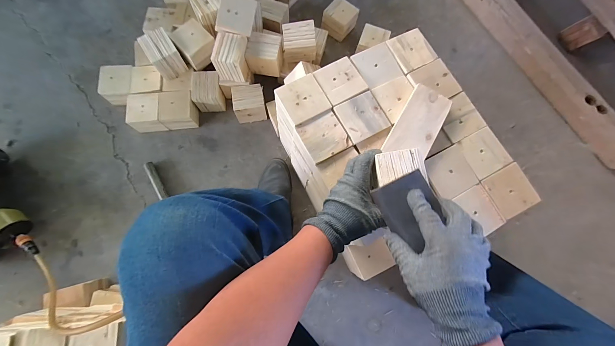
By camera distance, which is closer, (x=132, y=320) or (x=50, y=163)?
(x=132, y=320)

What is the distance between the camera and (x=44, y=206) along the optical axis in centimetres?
82.9

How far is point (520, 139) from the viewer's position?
0.912 metres

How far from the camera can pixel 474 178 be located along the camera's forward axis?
1.767 feet

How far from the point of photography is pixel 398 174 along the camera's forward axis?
41.6cm

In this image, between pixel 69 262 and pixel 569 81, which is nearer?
pixel 69 262

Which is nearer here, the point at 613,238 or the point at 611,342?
the point at 611,342

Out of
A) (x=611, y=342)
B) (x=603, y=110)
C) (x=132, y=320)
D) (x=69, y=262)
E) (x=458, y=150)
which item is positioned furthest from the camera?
(x=603, y=110)

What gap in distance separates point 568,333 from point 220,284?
47.6 centimetres

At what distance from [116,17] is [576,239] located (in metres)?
1.750

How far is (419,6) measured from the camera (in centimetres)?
100.8

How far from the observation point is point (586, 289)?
787 millimetres

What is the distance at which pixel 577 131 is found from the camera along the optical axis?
35.44 inches

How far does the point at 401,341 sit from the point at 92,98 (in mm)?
1234

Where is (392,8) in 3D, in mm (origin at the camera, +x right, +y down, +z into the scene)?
(326, -631, 997)

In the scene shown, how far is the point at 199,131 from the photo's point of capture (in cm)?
85.1

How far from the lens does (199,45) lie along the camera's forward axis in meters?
0.745

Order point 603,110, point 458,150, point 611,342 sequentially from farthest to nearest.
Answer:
point 603,110 > point 458,150 > point 611,342

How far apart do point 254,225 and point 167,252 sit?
13.6 centimetres

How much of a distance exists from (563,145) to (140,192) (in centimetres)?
141.4

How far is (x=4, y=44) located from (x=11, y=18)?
0.365ft

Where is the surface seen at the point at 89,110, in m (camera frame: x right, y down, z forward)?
(-0.729, -0.207, 0.869)

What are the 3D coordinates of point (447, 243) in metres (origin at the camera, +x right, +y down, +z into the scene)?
(0.167, 0.083, 0.311)
